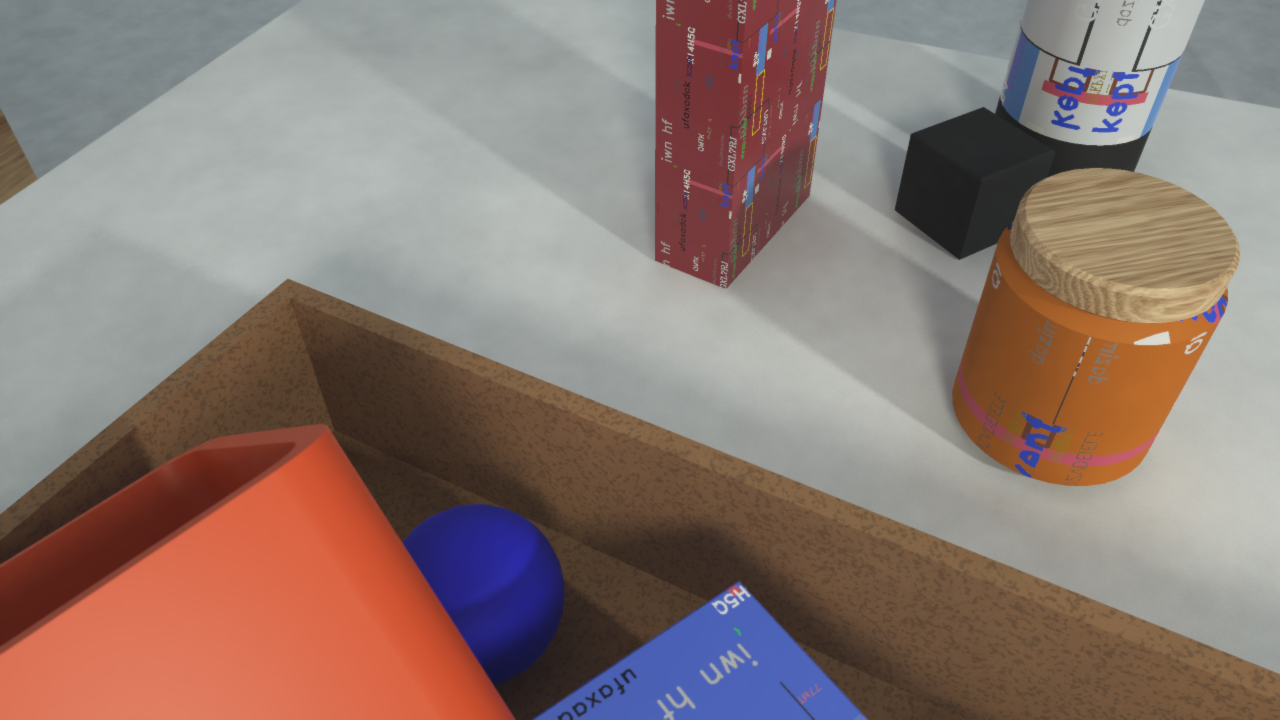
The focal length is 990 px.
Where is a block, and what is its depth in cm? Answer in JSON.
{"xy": [969, 179], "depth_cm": 45.8}
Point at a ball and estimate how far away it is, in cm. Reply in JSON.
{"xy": [492, 583], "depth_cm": 29.3}
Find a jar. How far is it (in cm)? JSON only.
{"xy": [1092, 323], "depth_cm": 32.9}
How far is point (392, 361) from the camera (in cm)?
34.9
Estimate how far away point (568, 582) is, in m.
0.354
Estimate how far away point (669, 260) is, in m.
0.480
